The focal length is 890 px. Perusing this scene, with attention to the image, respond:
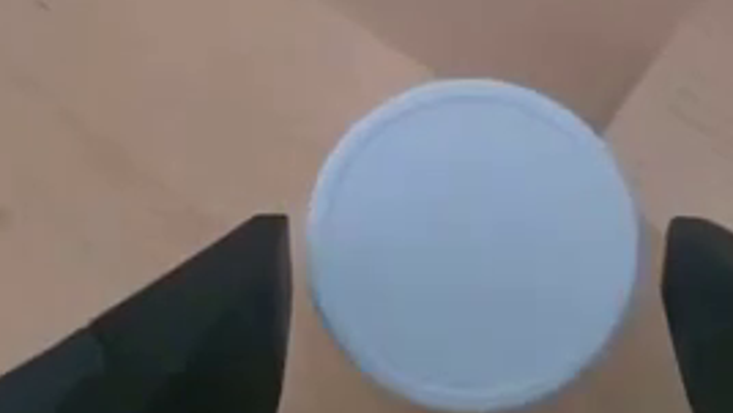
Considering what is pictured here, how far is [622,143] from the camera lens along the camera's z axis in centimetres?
16.5

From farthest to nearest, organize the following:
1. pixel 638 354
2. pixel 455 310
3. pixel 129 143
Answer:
pixel 129 143 → pixel 638 354 → pixel 455 310

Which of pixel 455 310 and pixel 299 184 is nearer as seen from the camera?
pixel 455 310

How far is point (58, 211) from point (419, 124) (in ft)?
0.316

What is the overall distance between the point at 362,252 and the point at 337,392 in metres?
0.061

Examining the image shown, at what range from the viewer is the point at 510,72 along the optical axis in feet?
0.558

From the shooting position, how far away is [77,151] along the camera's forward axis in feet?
0.601

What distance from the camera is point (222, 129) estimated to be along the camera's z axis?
0.586 feet

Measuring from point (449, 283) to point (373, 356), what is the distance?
0.043 feet

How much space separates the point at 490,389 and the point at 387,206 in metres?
0.026

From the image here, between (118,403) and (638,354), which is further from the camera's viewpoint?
(638,354)

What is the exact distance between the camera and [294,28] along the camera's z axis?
0.179 metres

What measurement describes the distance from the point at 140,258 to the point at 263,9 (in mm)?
56

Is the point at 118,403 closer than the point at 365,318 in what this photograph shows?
Yes

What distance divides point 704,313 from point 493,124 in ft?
0.117

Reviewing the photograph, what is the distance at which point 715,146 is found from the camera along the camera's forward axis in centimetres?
16.2

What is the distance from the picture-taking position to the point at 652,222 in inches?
6.40

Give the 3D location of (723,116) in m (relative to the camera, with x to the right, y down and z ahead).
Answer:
(0.067, -0.017, 0.163)

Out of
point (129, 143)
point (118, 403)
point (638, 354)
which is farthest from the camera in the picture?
point (129, 143)

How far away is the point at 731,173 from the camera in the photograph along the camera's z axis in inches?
6.35

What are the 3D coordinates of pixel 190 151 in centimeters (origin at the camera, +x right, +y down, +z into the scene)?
(-3.5, -1.1, 17.9)

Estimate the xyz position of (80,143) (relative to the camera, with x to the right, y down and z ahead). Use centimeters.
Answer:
(-5.8, -1.3, 18.4)

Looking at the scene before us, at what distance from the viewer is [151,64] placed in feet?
0.601
